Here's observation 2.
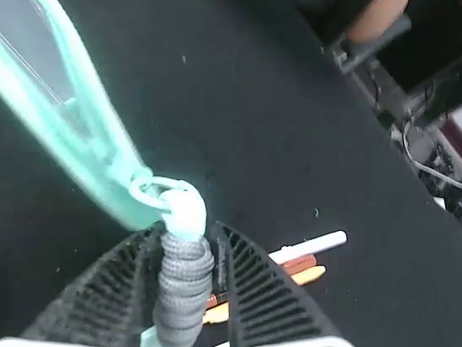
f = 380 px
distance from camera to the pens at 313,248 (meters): 0.399
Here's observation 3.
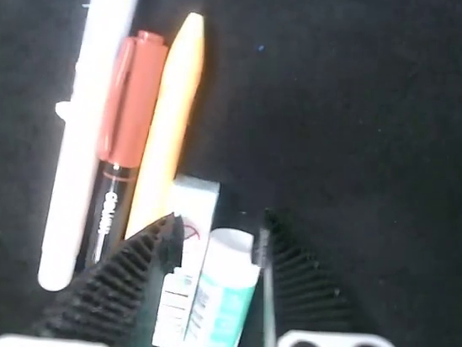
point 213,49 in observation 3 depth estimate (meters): 0.116
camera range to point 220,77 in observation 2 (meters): 0.422
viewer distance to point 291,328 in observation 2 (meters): 0.084
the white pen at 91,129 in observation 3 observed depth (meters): 0.118
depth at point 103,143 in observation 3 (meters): 0.119
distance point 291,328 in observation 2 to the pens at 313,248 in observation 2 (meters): 0.326
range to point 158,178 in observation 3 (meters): 0.123
